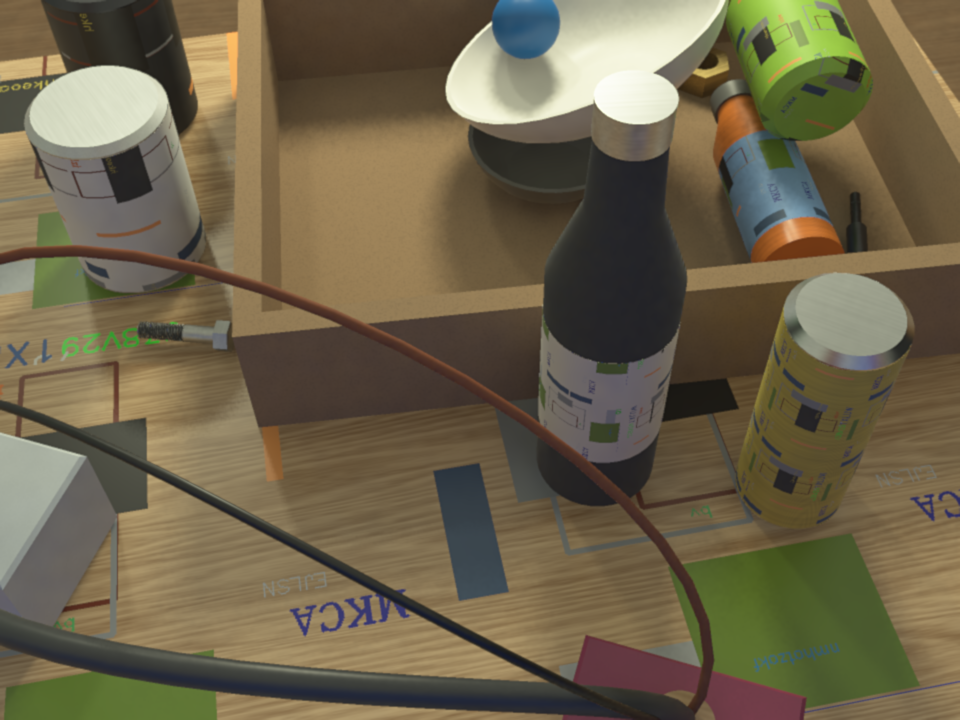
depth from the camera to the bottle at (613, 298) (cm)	45.6
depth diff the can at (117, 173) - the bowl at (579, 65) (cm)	-13.1
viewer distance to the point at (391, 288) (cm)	66.0
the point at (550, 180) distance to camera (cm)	70.9
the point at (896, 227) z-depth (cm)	68.5
